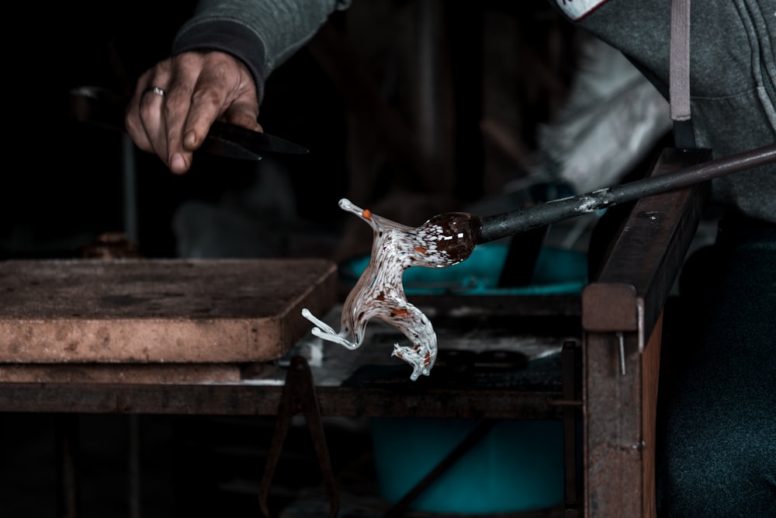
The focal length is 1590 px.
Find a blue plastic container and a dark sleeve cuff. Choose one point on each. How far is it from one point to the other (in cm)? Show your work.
Blue plastic container: at (478, 472), depth ~ 165.3 cm
Dark sleeve cuff: at (226, 44), depth ~ 152.0 cm
Difference in the image plane ~ 49.3 cm
Depth difference = 165.3 - 152.0 = 13.3 cm
Distance = sqrt(difference in the image plane**2 + depth difference**2) = sqrt(49.3**2 + 13.3**2) = 51.1 cm
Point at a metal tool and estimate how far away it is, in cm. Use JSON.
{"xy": [214, 142], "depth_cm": 145.1}
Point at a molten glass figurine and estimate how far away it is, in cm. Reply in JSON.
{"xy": [390, 288], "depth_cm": 128.5}
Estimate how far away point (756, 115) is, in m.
1.435
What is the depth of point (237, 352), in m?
1.459
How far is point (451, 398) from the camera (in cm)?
141.4
